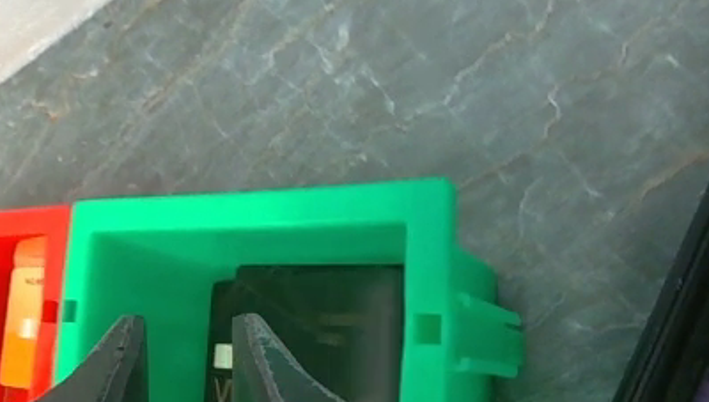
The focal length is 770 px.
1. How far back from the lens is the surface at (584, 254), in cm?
24.6 centimeters
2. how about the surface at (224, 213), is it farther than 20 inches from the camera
no
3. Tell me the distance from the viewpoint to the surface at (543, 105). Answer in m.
0.262 meters
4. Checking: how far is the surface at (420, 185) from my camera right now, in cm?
18.7 centimeters
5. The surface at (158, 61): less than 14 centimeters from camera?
no
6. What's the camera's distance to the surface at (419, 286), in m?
0.181 meters
